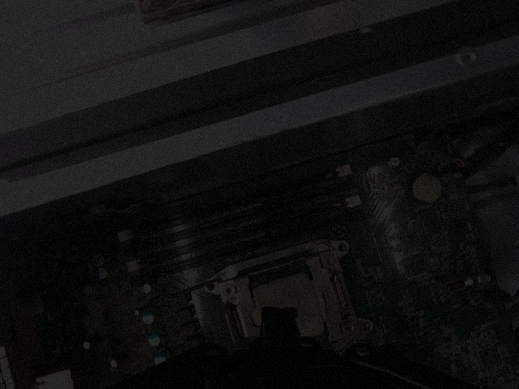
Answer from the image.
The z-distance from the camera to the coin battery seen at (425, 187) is 21.6 centimeters.
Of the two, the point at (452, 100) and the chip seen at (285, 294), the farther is the chip seen at (285, 294).
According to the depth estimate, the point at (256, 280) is 21.6 centimeters from the camera.
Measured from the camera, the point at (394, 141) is 22.4 centimeters away.
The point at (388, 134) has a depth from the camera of 20.9 centimeters.
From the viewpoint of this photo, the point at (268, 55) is 7.4 centimeters away.
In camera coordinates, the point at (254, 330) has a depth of 21.2 centimeters.
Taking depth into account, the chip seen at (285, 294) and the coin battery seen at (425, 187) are 11.8 centimeters apart.
